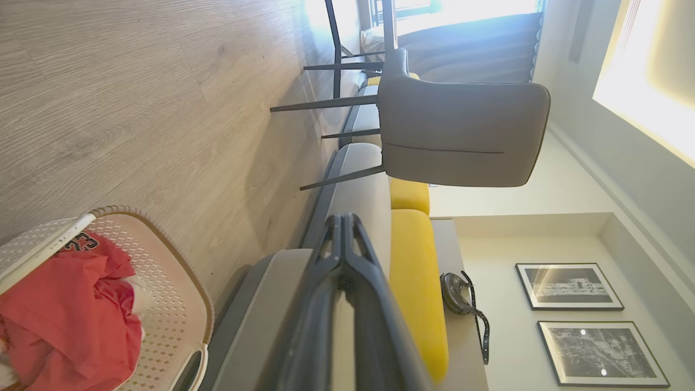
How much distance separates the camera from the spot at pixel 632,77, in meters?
About 2.402 m.
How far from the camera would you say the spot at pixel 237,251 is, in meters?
It's about 0.806 m away.
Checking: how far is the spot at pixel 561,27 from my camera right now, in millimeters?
Its depth is about 3138 mm.
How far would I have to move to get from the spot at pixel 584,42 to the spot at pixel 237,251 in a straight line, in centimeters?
About 419.0 cm.
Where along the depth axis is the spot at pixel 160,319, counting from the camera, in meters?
Roughly 0.473 m from the viewpoint.
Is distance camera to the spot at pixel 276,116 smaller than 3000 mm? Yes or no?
yes
